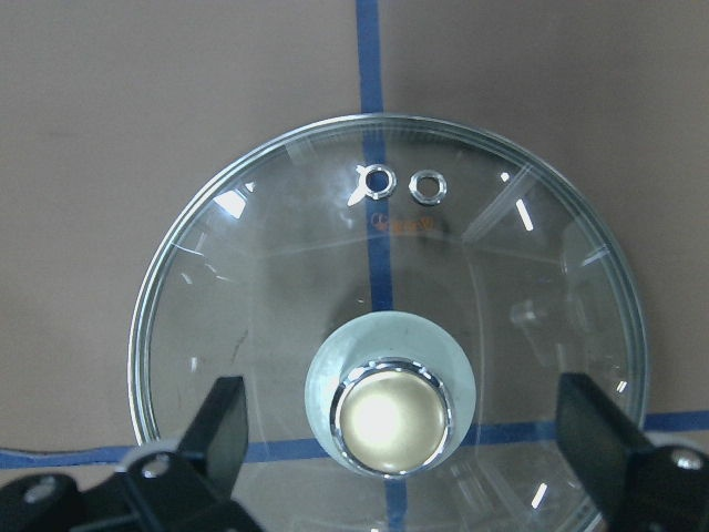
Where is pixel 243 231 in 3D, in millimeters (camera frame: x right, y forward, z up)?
(-55, 238, 15)

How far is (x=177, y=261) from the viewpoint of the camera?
24.0cm

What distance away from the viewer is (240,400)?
5.41 inches

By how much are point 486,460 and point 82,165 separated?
23.3 centimetres

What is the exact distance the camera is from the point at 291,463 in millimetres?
248

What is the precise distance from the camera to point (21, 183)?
0.777 ft

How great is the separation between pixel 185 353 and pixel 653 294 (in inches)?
8.67

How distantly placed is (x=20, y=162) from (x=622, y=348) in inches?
11.46

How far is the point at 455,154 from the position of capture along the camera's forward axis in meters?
0.235

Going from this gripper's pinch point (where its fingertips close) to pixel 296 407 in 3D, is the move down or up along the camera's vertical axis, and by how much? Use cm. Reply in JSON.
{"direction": "down", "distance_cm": 2.9}

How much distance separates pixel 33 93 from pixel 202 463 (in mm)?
207

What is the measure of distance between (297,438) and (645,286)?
178mm

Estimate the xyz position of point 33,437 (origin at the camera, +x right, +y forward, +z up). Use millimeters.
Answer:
(-158, 247, -83)

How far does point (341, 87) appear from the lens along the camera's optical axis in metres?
0.233

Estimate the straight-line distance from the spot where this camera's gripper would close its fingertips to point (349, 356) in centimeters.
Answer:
3.7

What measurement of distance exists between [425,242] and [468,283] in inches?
1.08

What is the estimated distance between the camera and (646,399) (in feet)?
0.786

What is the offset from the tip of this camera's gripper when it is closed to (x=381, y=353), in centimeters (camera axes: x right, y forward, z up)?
(-0.5, 2.9, 0.6)

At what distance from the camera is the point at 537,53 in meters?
0.231

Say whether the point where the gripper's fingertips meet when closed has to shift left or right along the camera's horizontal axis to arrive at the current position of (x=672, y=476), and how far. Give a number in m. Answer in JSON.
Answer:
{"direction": "right", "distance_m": 0.045}

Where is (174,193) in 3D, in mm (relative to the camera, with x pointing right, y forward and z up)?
(-87, 237, 32)

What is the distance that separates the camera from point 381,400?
0.580 ft
